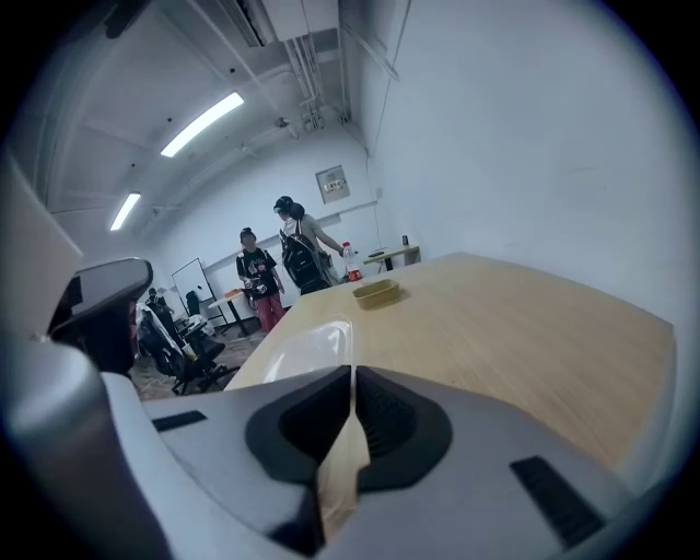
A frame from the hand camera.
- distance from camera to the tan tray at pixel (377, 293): 55 cm
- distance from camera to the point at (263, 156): 239 cm
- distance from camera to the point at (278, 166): 247 cm
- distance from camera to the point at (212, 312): 308 cm
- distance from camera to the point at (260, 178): 252 cm
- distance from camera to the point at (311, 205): 271 cm
